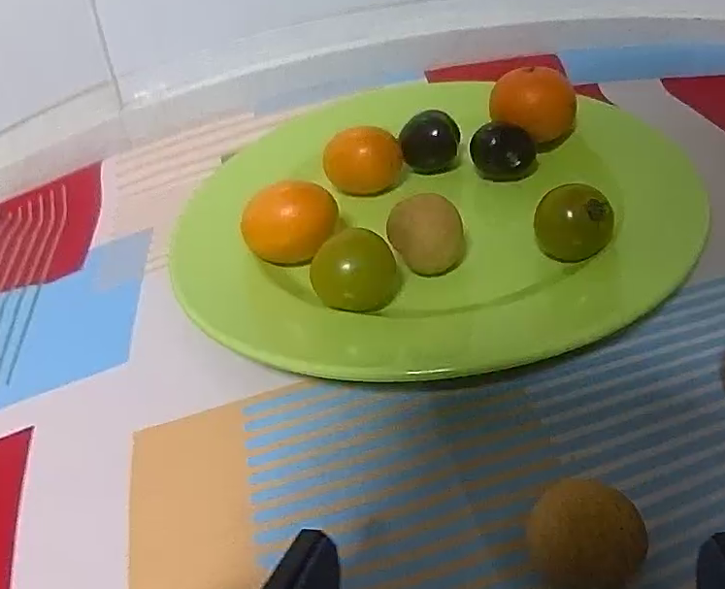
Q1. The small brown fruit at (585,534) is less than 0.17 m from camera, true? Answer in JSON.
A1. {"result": true}

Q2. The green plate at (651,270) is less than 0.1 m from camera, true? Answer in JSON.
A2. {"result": false}

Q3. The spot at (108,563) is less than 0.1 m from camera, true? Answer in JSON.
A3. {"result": false}

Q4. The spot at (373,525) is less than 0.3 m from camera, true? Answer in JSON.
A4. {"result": true}

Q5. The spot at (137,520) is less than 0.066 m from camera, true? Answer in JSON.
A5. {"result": false}

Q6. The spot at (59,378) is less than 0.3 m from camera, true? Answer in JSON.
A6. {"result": true}

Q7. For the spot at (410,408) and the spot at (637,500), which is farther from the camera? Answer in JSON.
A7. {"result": "spot at (410,408)"}

